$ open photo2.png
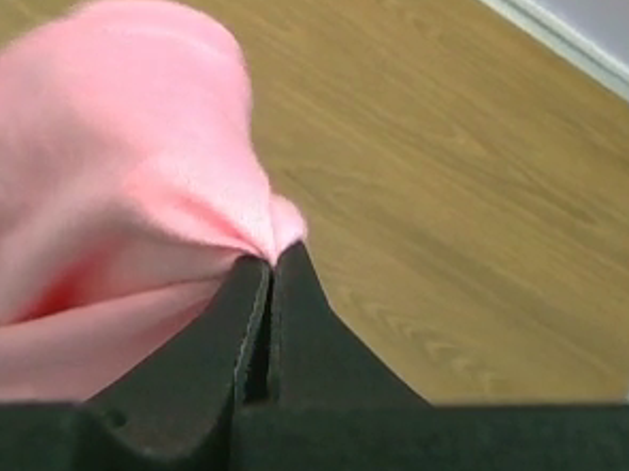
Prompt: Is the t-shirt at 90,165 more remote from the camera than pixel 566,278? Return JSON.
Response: {"value": false}

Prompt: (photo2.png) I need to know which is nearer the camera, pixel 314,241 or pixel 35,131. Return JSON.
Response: {"value": "pixel 35,131"}

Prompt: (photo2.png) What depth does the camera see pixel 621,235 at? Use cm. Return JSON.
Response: {"value_cm": 68.9}

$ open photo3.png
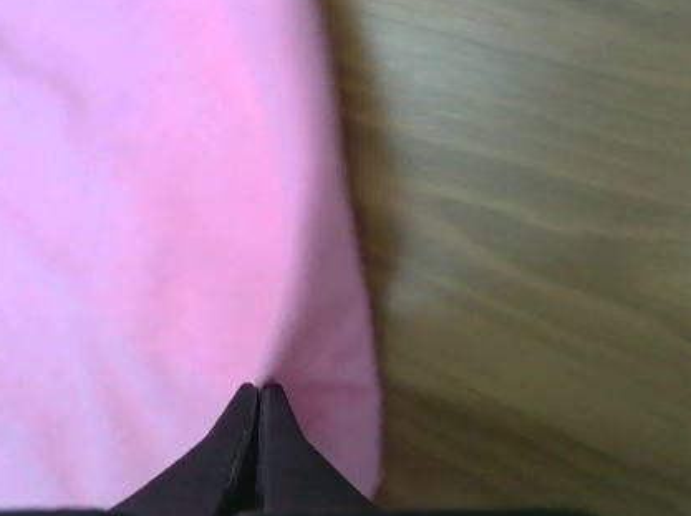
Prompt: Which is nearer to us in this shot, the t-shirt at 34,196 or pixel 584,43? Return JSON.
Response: {"value": "pixel 584,43"}

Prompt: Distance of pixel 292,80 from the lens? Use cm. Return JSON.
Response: {"value_cm": 15.5}

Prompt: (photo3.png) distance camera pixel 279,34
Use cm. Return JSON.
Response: {"value_cm": 15.5}

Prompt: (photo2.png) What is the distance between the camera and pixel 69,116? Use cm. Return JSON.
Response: {"value_cm": 17.0}

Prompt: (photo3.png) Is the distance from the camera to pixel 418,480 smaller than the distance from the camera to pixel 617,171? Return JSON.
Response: {"value": false}

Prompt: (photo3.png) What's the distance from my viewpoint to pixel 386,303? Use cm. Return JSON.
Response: {"value_cm": 15.5}

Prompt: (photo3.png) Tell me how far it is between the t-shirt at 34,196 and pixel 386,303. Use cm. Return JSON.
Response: {"value_cm": 12.1}

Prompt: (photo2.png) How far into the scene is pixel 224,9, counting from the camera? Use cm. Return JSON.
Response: {"value_cm": 62.2}

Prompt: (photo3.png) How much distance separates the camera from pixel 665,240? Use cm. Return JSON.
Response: {"value_cm": 12.9}

